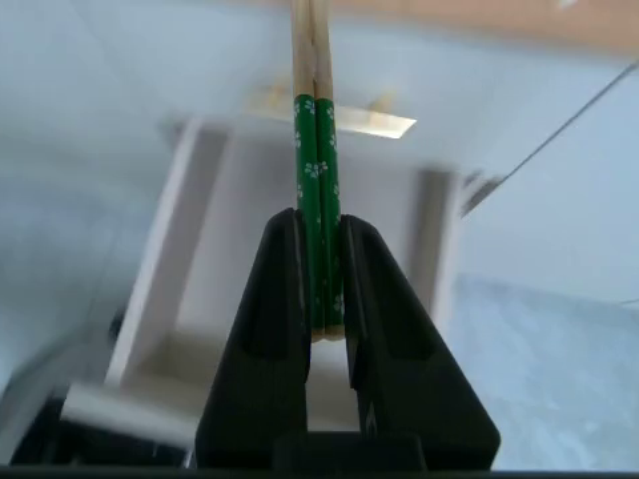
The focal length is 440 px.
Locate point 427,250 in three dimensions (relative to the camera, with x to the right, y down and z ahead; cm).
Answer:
(14.0, 1.5, 58.1)

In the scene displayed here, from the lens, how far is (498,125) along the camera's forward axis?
0.422m

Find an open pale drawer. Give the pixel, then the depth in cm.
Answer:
(169, 253), 53.4 cm

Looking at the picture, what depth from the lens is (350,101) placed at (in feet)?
1.359

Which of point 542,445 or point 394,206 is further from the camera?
point 542,445

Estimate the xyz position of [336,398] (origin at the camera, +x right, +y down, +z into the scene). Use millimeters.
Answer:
(20, 201, 554)

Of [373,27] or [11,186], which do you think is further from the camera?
[11,186]

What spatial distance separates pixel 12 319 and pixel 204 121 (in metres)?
0.838

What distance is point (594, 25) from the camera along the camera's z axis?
0.283 meters

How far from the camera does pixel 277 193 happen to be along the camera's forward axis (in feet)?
2.177

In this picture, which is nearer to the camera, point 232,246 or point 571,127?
point 571,127

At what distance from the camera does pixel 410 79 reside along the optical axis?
37.1 cm

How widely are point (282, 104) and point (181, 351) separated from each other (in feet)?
1.265

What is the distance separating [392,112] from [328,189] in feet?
1.013

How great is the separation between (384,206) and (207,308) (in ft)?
0.990

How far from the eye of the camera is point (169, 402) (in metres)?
0.459

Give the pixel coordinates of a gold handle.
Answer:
[378, 123]

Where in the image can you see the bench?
[465,16]

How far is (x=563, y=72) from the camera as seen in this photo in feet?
1.118

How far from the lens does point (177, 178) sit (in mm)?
522
